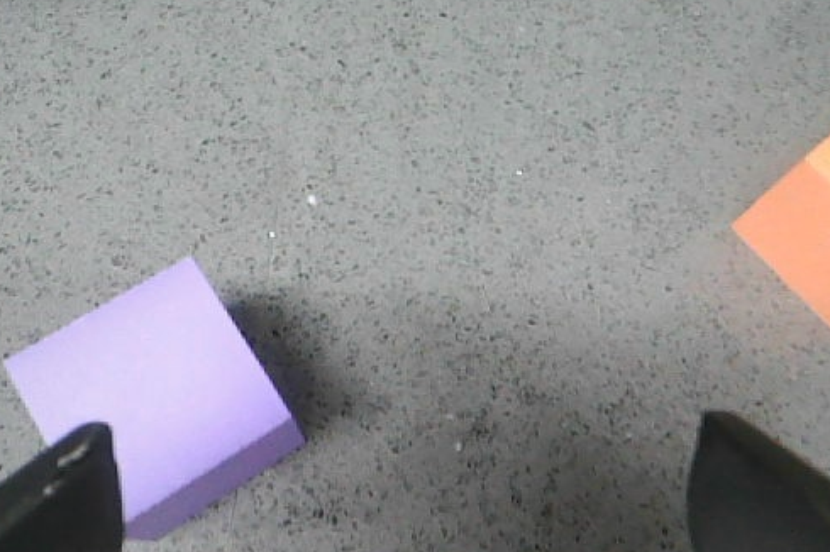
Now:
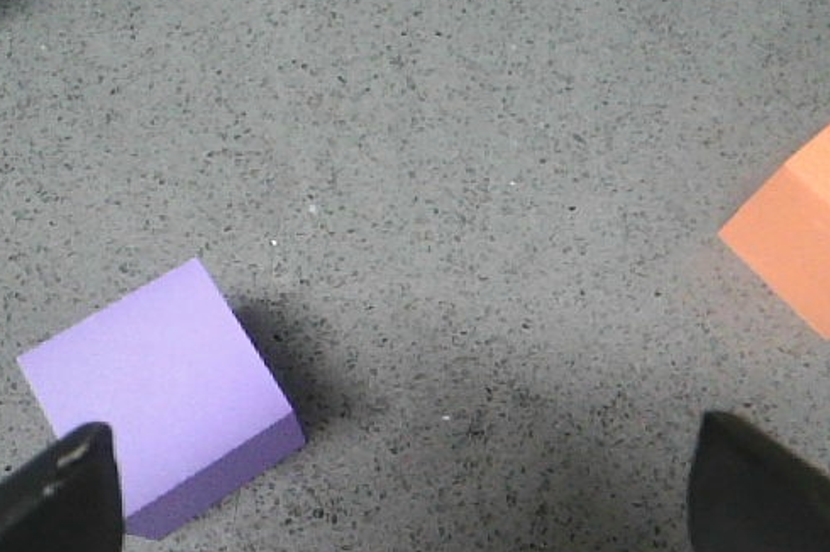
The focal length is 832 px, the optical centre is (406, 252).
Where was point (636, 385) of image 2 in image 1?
[644, 383]
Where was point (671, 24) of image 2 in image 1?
[686, 5]
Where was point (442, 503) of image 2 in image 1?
[445, 504]
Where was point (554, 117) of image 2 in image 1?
[563, 103]
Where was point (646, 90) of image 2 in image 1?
[658, 75]
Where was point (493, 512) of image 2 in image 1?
[497, 512]
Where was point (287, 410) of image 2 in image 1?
[284, 416]
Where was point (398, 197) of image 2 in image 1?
[401, 187]
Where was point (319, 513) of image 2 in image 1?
[318, 514]
